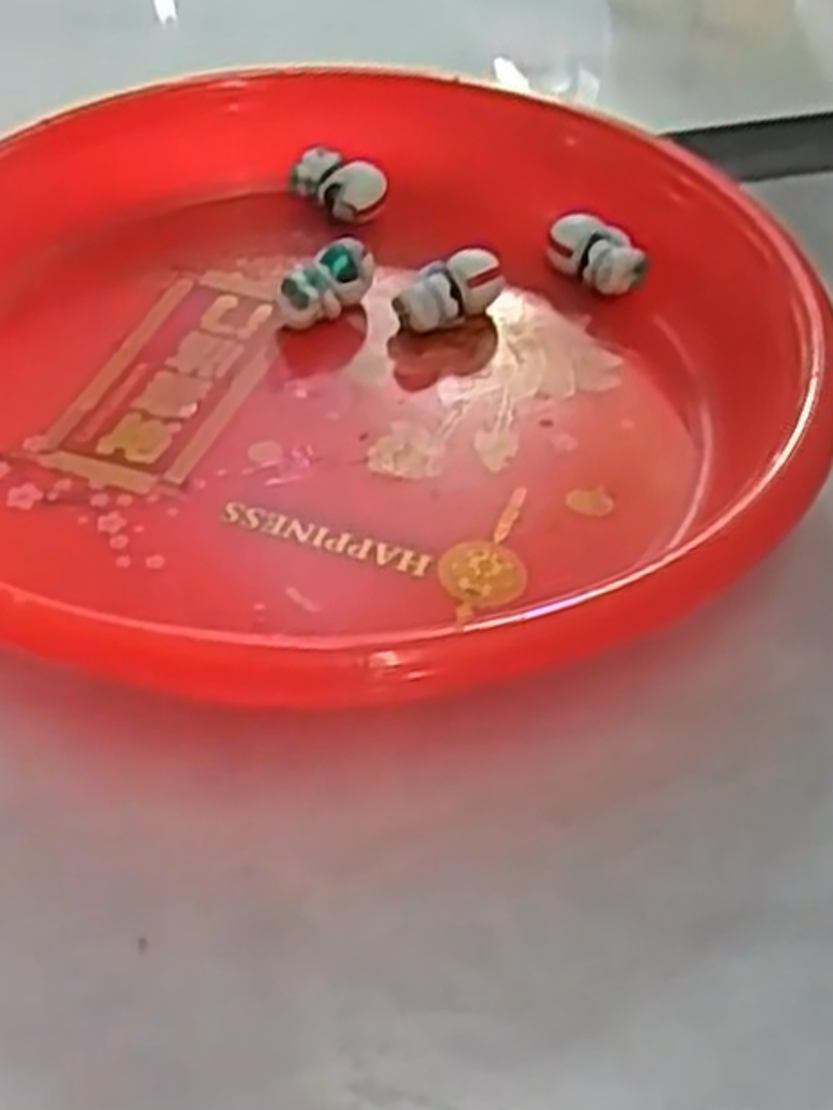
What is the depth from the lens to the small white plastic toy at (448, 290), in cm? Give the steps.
Edge pixels: (393, 311), (499, 261)
Actual size across the line of sight: about 2.6 cm
Apparent size = sqrt((499 - 393)^2 + (311 - 261)^2) = 117 px
Focal length: about 1310 px
Depth = focal length * actual size / apparent size = 1310 * 2.6 / 117 = 29.1 cm
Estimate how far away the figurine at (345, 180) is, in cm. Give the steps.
Edge pixels: (293, 164), (380, 207)
Actual size across the line of sight: about 2.4 cm
Apparent size = sqrt((380 - 293)^2 + (207 - 164)^2) = 97 px
Depth = focal length * actual size / apparent size = 1310 * 2.4 / 97 = 32.4 cm
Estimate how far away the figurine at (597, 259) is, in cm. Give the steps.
Edge pixels: (550, 226), (641, 279)
Actual size across the line of sight: about 2.4 cm
Apparent size = sqrt((641 - 550)^2 + (279 - 226)^2) = 105 px
Depth = focal length * actual size / apparent size = 1310 * 2.4 / 105 = 29.9 cm
